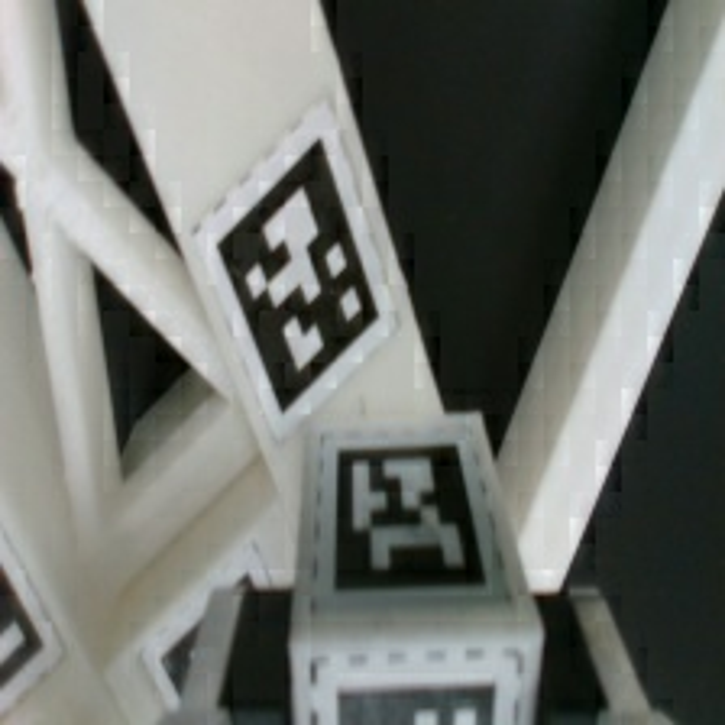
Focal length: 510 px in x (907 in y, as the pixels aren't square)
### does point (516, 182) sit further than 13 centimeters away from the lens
Yes.

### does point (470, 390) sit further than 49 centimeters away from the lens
No.

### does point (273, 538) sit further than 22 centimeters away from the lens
No.

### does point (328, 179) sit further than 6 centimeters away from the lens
Yes.

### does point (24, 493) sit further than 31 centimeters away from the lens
No.

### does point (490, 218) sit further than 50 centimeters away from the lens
No.

